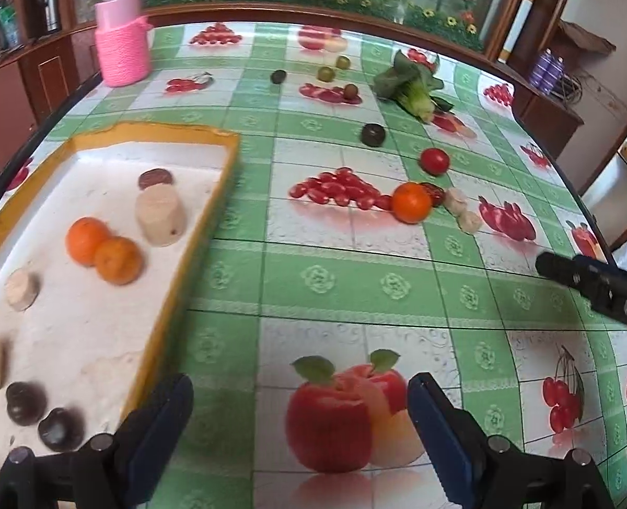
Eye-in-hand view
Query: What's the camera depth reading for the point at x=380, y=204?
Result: 279 millimeters
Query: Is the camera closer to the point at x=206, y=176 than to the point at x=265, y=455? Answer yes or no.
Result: no
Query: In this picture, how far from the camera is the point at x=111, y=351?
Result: 161 millimeters
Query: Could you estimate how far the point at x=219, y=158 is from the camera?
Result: 257 millimeters
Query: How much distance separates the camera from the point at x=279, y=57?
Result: 475 millimeters
